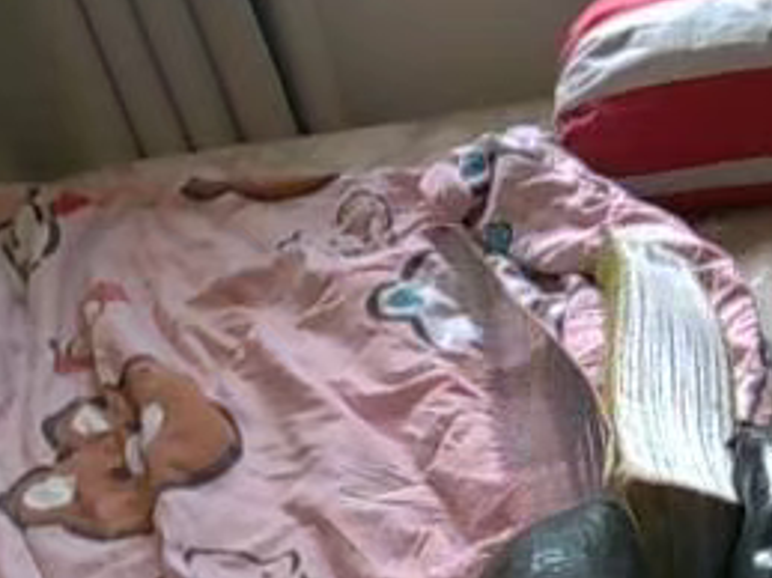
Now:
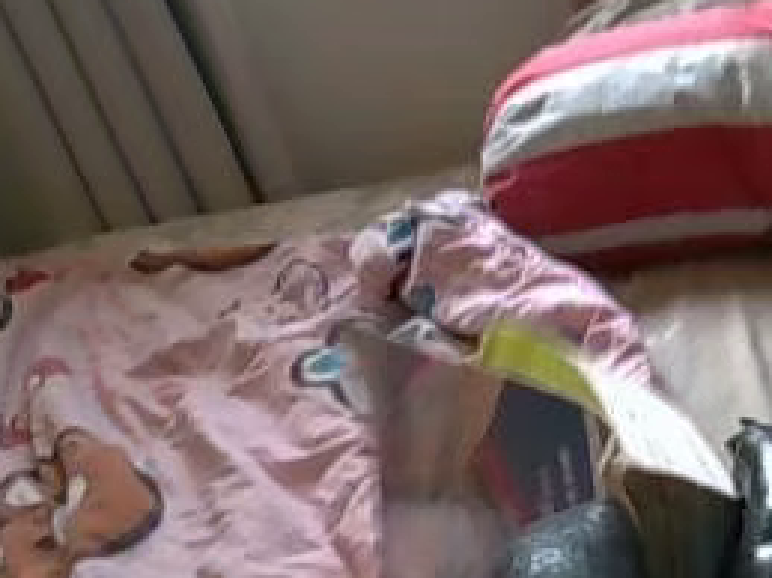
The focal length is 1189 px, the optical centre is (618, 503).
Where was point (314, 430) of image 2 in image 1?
[398, 365]
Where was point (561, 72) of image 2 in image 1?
[647, 6]
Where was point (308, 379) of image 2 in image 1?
[386, 313]
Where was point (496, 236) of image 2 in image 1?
[577, 173]
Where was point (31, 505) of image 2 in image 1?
[99, 433]
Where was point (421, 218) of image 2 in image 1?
[499, 152]
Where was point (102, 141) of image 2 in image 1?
[145, 64]
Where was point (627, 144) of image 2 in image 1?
[717, 83]
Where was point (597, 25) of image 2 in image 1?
out of view
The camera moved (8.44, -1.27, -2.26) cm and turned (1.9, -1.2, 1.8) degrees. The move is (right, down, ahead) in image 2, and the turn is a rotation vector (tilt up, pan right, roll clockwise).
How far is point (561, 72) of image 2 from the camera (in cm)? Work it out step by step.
Match in image 1: (647, 6)
Lens distortion: small
Without the rotation = (647, 6) rotated by (-1.9, 1.2, -1.8) degrees = (657, 50)
Shift in x = 657 - 561 = 96 px
Pixels from centre = 657 - 618 = 39 px
Depth = (focal length * move right - pixels from centre * move ahead) / shift = (1189 * 8.44 - 39 * (-2.26)) / 96 = (10035.16 - (-88.14)) / 96 = 10123.3 / 96 = 105.5 cm
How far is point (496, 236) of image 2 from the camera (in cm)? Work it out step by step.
Match in image 1: (577, 173)
Lens distortion: small
Without the rotation = (577, 173) rotated by (-1.9, 1.2, -1.8) degrees = (593, 216)
Shift in x = 593 - 496 = 97 px
Pixels from centre = 593 - 618 = -25 px
Depth = (focal length * move right - pixels from centre * move ahead) / shift = (1189 * 8.44 - (-25) * (-2.26)) / 97 = (10035.16 - 56.5) / 97 = 9978.66 / 97 = 102.9 cm
